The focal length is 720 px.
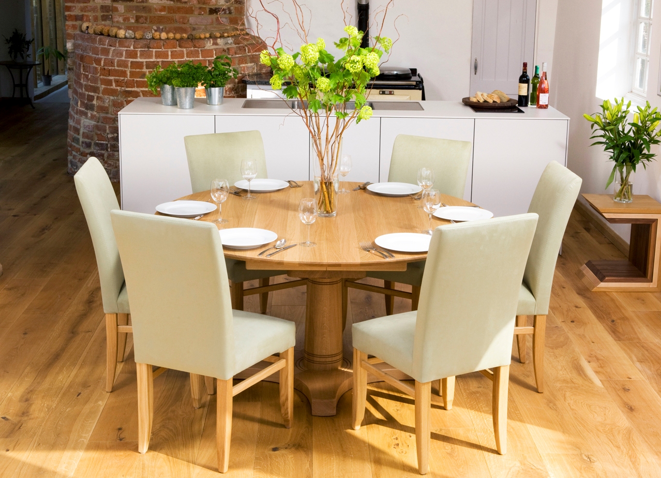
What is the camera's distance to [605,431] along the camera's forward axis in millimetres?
2643

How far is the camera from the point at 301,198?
125 inches

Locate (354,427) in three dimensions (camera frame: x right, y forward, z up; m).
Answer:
(0.09, 2.65, -0.69)

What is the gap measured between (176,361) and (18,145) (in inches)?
242

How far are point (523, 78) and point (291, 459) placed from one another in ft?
9.99

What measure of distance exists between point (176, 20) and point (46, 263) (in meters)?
2.64

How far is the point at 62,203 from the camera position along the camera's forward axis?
562cm

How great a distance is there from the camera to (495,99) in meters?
4.46

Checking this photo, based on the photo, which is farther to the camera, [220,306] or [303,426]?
[303,426]

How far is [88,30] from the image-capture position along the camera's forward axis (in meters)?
6.11

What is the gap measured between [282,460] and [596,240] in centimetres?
318

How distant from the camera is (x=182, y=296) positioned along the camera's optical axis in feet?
7.23

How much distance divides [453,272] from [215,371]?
808 mm

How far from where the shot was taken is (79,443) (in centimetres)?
254

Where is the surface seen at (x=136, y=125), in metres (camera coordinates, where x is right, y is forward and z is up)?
(-1.16, 4.32, 0.68)

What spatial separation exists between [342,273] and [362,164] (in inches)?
75.6

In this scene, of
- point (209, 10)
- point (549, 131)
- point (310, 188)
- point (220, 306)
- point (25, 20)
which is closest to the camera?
point (220, 306)

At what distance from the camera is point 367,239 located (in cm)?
259

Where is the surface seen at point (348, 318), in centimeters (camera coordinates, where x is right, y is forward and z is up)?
(9, 362, -40)

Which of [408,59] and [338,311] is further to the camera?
[408,59]

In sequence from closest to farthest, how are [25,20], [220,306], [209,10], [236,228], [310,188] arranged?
[220,306] → [236,228] → [310,188] → [209,10] → [25,20]

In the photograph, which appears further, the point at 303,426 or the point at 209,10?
the point at 209,10

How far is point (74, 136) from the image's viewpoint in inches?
256
